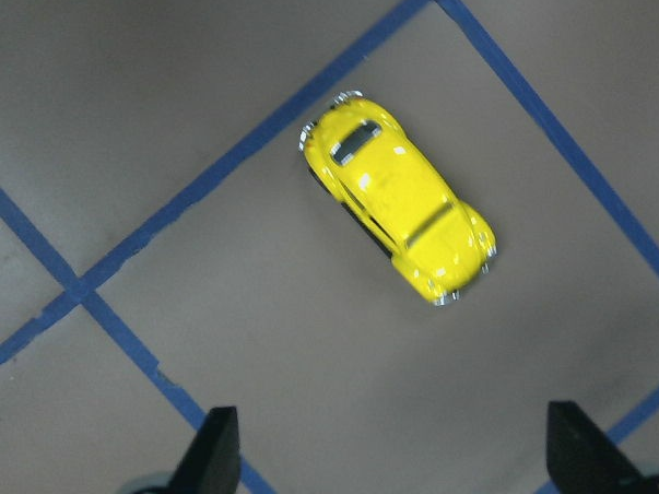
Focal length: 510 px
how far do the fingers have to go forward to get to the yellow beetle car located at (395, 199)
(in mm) Around 77 mm to go.
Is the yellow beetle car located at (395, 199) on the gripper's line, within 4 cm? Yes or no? No.
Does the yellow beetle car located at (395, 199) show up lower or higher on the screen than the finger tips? In the image, the yellow beetle car located at (395, 199) appears higher than the finger tips.
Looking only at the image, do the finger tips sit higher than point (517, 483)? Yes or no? Yes.
